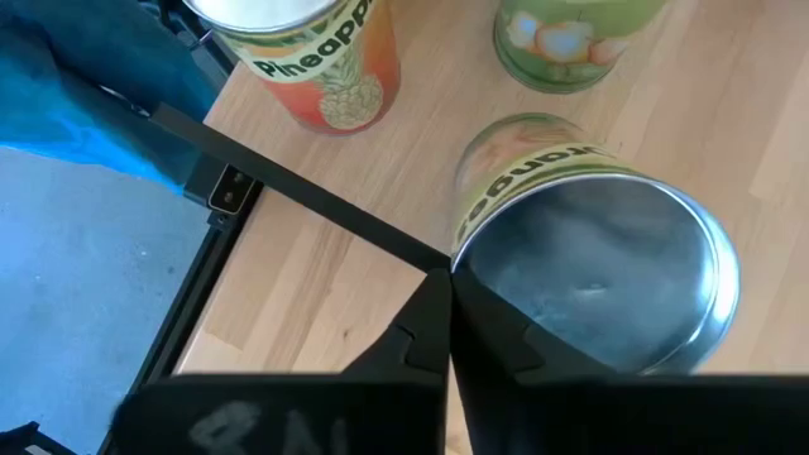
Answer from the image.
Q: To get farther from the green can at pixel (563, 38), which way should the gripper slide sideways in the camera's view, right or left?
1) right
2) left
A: 2)
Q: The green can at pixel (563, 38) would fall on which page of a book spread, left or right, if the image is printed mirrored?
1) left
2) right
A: 1)
